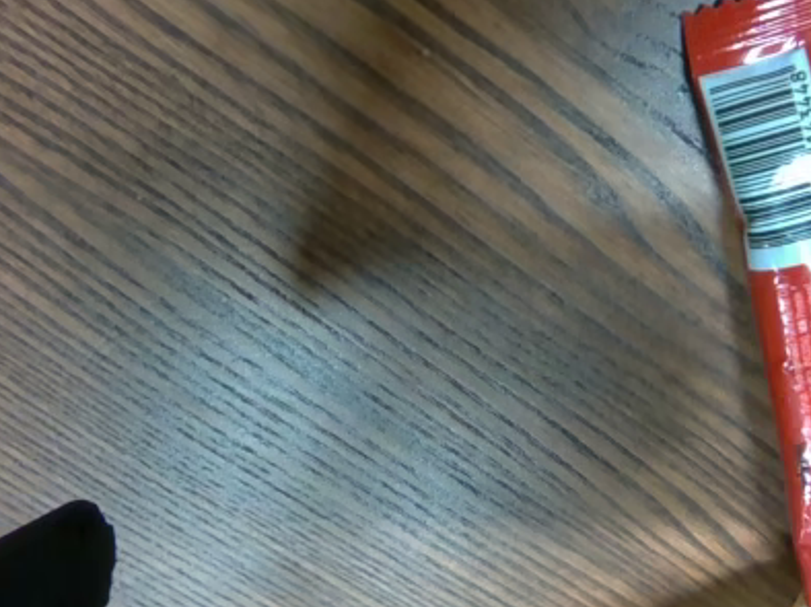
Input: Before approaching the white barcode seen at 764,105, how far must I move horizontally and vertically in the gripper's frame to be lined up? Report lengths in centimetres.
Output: 4.9 to the right, 5.5 up
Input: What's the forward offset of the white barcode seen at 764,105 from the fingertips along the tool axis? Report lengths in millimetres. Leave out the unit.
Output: 36
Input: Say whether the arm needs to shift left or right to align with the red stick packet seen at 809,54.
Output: right
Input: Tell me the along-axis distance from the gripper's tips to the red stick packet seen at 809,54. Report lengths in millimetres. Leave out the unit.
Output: 36
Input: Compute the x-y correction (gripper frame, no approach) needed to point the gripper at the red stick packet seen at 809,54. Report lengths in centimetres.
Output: 5.4 to the right, 6.2 up
